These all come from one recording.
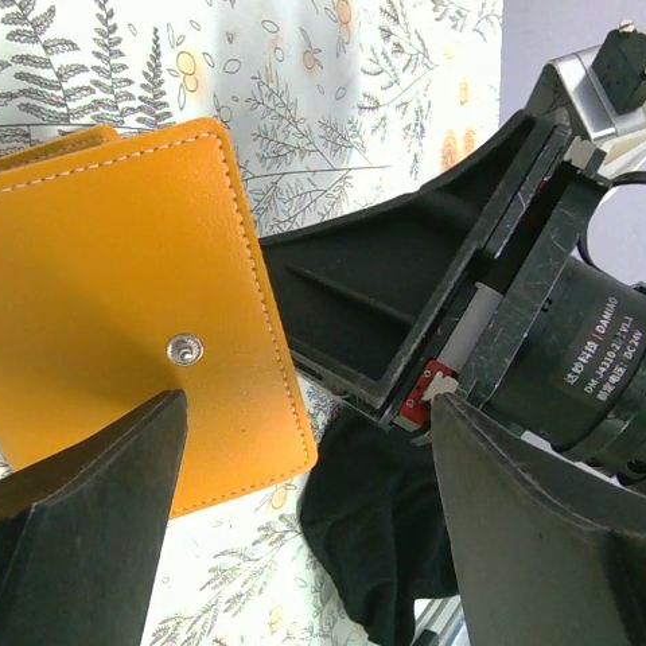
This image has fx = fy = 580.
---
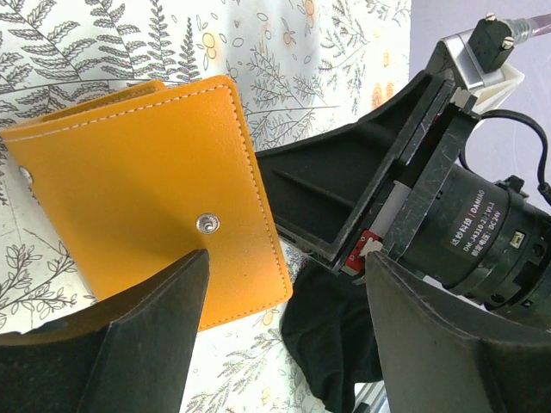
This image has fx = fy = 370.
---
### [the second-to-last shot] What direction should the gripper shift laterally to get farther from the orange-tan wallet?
Right.

